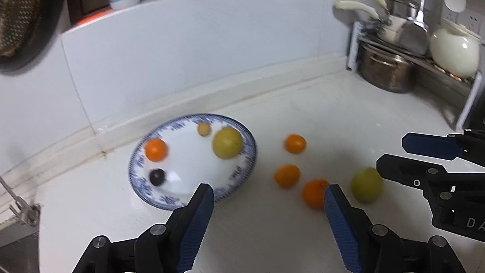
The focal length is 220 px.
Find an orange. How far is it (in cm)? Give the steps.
Pixel: (313, 191)
Edges: (310, 207), (318, 179)
Apparent size = √((318 − 310)² + (207 − 179)²) = 29 px
True size ≈ 3.8 cm
Distance = focal length × true size / apparent size = 220 × 3.8 / 29 = 28.8 cm
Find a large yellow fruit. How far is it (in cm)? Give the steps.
Pixel: (227, 142)
Edges: (212, 147), (242, 138)
Apparent size = √((242 − 212)² + (147 − 138)²) = 31 px
True size ≈ 4.8 cm
Distance = focal length × true size / apparent size = 220 × 4.8 / 31 = 34.1 cm
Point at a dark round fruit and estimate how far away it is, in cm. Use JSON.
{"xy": [156, 175], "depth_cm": 28.5}
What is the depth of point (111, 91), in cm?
31.1
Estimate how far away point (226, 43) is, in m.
0.405
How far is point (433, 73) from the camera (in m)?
0.567
